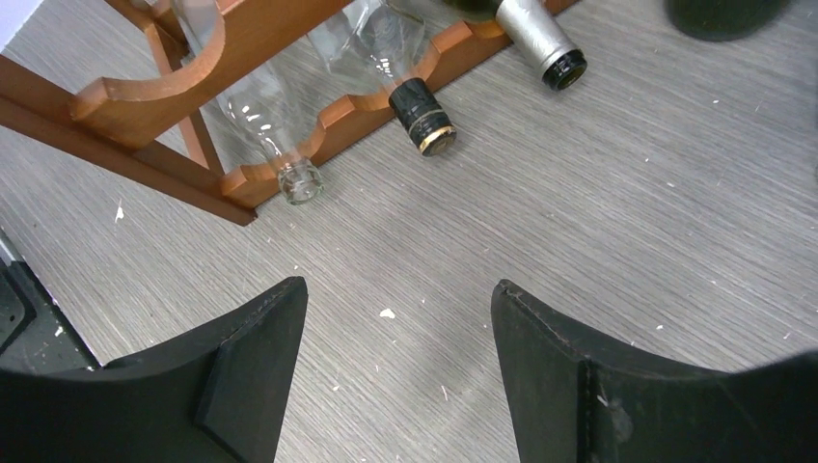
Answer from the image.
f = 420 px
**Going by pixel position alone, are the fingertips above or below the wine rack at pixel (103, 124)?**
Below

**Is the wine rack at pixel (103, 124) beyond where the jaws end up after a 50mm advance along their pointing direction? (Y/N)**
Y

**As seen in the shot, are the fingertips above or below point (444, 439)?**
Above

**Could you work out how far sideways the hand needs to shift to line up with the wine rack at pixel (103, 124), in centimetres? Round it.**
Left 15cm

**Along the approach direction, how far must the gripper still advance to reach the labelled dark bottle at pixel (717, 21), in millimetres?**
About 196mm

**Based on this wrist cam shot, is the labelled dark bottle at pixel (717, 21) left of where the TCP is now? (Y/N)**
N

